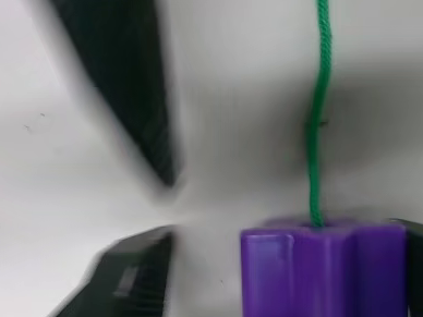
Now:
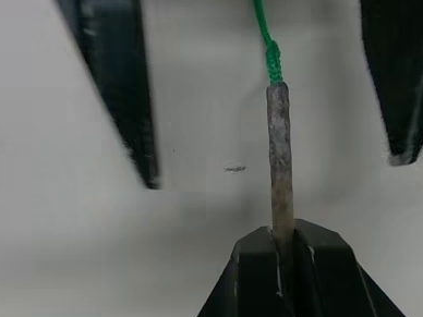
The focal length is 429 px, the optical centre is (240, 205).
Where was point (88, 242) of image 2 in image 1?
[147, 222]
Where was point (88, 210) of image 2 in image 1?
[143, 186]
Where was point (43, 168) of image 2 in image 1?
[88, 139]
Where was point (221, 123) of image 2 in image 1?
[295, 66]
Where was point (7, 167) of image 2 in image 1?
[50, 141]
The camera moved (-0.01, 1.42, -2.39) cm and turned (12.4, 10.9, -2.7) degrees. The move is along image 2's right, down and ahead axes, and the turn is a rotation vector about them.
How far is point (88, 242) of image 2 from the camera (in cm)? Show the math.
In image 1: (147, 222)
Lens distortion: small
Without the rotation = (147, 222) rotated by (-12.4, -10.9, 2.7) degrees = (49, 315)
Shift in y = 315 - 242 = 73 px
Pixels from centre = 315 - 205 = 110 px
Depth = (focal length × move down - pixels from centre × move ahead) / shift = (429 × 1.42 - 110 × (-2.39)) / 73 = (609.18 - (-262.9)) / 73 = 872.08 / 73 = 11.9 cm
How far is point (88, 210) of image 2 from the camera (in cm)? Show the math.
In image 1: (143, 186)
Lens distortion: small
Without the rotation = (143, 186) rotated by (-12.4, -10.9, 2.7) degrees = (49, 275)
Shift in y = 275 - 210 = 65 px
Pixels from centre = 275 - 205 = 70 px
Depth = (focal length × move down - pixels from centre × move ahead) / shift = (429 × 1.42 - 70 × (-2.39)) / 65 = (609.18 - (-167.3)) / 65 = 776.48 / 65 = 11.9 cm
